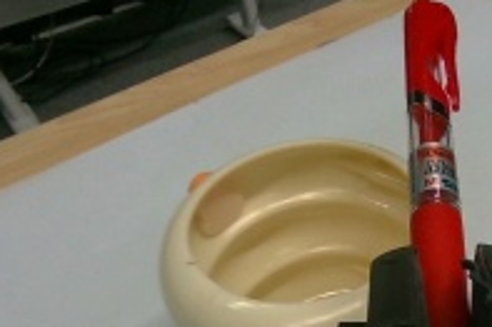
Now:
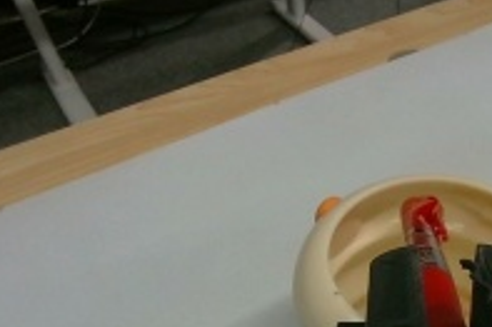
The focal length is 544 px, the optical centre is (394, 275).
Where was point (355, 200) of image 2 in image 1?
[224, 173]
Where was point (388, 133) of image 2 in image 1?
[309, 120]
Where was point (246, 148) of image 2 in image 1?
[163, 148]
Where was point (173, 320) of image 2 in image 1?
[83, 325]
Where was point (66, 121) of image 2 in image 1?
hidden
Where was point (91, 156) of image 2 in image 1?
[9, 173]
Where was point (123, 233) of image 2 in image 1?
[35, 244]
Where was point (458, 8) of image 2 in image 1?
out of view
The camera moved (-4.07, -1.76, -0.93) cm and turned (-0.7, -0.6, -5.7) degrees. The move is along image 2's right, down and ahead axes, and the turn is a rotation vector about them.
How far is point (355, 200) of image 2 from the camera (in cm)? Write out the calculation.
Match in image 1: (224, 173)
Lens distortion: small
Corrected for the turn = (224, 173) rotated by (0.7, 0.6, 5.7) degrees = (241, 150)
Disparity in x = 241 - 355 = -114 px
Pixels from centre = 241 - 394 = -153 px
Depth = (focal length · move right - pixels from centre · move ahead) / disparity = (544 · (-4.07) - (-153) · (-0.93)) / (-114) = (-2214.08 - 142.29) / (-114) = -2356.37 / (-114) = 20.7 cm
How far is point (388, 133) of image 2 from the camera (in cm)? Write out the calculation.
Match in image 1: (309, 120)
Lens distortion: small
Corrected for the turn = (309, 120) rotated by (0.7, 0.6, 5.7) degrees = (331, 106)
Disparity in x = 331 - 388 = -57 px
Pixels from centre = 331 - 394 = -63 px
Depth = (focal length · move right - pixels from centre · move ahead) / disparity = (544 · (-4.07) - (-63) · (-0.93)) / (-57) = (-2214.08 - 58.59) / (-57) = -2272.67 / (-57) = 39.9 cm
